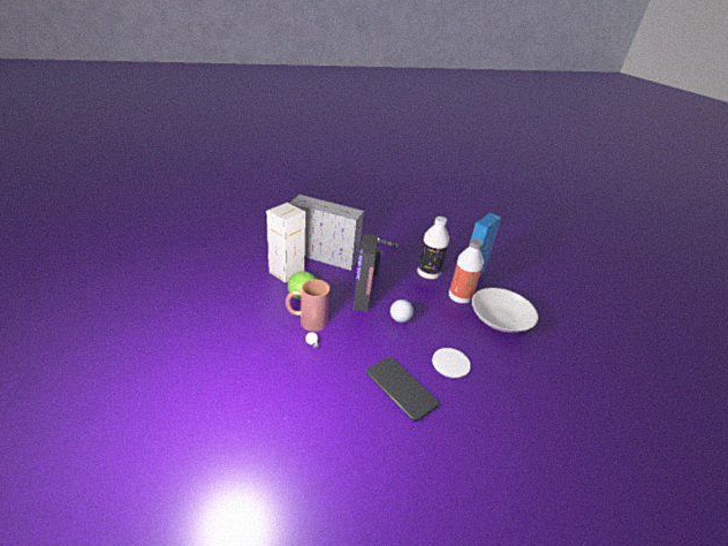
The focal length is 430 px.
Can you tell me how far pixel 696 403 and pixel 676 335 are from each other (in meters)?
0.245

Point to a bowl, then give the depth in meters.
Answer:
(505, 310), 1.156 meters

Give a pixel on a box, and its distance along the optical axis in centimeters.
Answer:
[331, 232], 119.2 centimeters

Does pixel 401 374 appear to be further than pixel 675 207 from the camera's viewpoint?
No

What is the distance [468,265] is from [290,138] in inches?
52.31

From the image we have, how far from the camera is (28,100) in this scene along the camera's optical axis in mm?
2150

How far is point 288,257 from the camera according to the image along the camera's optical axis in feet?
3.690

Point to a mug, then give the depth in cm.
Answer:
(312, 305), 97.6 cm

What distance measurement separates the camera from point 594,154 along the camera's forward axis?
2.352 m

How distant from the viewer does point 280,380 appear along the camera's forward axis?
89.6cm

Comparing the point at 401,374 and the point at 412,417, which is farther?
the point at 401,374

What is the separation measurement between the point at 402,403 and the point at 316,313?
284 millimetres

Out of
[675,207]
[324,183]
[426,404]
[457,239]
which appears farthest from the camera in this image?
[675,207]

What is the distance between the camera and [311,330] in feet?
3.350

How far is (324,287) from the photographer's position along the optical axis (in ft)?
3.329

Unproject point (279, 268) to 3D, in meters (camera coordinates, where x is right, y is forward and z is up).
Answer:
(-0.230, 1.155, 0.011)

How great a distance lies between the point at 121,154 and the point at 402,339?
4.730ft

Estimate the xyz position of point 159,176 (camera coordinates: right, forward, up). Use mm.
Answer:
(-775, 1607, 364)

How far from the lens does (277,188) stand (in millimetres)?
1627

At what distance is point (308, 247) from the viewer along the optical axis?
1248mm
